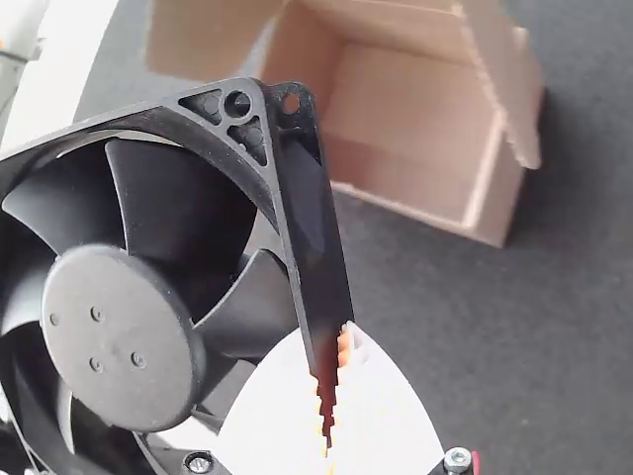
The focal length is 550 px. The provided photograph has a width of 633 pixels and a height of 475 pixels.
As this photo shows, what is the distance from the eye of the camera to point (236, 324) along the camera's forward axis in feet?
0.494

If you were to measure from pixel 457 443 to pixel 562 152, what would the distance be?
0.217 metres

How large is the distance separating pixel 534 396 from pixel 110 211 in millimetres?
294

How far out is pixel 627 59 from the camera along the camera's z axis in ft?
1.035

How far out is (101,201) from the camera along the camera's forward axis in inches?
6.24

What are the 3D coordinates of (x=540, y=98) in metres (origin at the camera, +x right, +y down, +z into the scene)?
(0.150, -0.105, 0.339)

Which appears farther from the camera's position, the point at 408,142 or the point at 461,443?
the point at 408,142

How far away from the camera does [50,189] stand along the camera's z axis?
161mm

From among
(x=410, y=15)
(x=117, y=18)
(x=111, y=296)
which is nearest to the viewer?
(x=111, y=296)

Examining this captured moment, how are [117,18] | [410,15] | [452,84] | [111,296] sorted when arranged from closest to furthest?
[111,296] < [410,15] < [452,84] < [117,18]

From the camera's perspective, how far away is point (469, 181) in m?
0.371

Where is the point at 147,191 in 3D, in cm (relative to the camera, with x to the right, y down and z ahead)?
(-5.1, -1.7, 15.0)

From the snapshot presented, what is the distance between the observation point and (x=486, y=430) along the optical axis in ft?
1.137

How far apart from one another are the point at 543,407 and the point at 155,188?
29.3 cm

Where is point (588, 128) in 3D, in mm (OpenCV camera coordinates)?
(185, -85, 330)

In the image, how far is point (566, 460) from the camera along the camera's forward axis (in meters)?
0.314

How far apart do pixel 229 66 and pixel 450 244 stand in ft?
0.640

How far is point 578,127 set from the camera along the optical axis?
33.4 cm

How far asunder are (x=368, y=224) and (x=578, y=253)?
15.9 centimetres

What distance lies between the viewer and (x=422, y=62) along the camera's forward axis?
0.395 m

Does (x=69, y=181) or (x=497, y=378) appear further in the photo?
(x=497, y=378)

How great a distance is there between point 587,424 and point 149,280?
0.987 feet

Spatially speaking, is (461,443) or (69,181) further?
(461,443)
